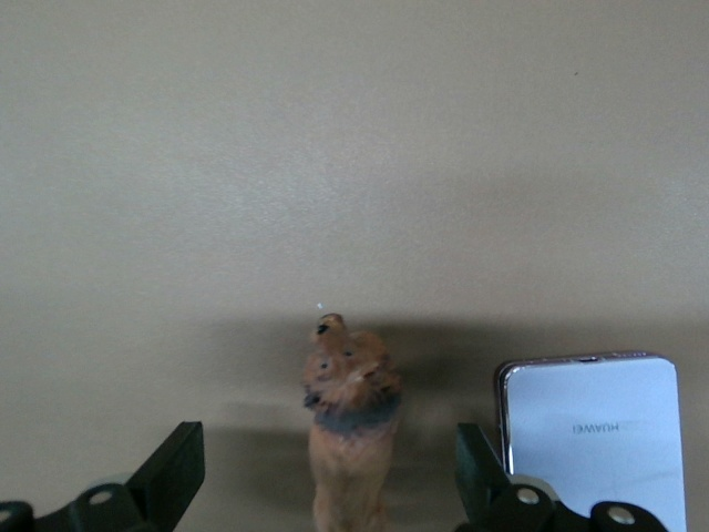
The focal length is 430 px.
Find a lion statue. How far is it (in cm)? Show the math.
Position in the image: (351, 444)
Edge pixels: (311, 422), (398, 422)
Size in pixels = 398 − 311 = 87 px
Actual size ≈ 2.9 cm
Depth = focal length × actual size ÷ size in pixels = 430 × 2.9 ÷ 87 = 14.3 cm
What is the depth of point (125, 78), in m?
0.195
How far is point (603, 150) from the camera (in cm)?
19.9
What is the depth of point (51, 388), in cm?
19.9
